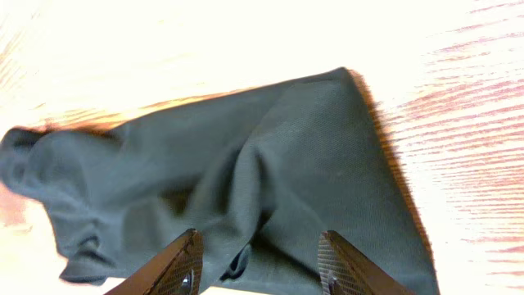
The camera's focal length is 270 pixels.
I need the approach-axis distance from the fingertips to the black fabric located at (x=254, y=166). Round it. 9 centimeters
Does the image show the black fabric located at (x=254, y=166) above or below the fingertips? above
